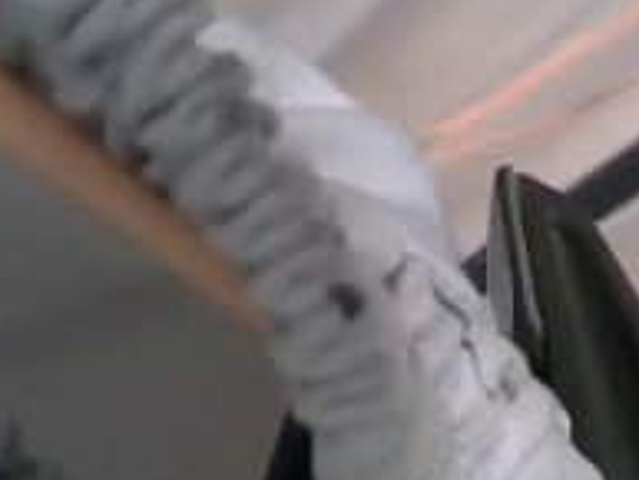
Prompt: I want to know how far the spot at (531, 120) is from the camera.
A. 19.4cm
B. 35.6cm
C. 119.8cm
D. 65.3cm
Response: C.

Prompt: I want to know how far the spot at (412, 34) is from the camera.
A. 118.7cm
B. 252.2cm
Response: A.

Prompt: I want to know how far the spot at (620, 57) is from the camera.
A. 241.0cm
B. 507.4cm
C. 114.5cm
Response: C.

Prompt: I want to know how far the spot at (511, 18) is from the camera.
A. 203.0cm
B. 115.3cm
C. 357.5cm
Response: B.

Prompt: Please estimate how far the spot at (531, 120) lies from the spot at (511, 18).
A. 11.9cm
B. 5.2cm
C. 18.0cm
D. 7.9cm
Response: A.

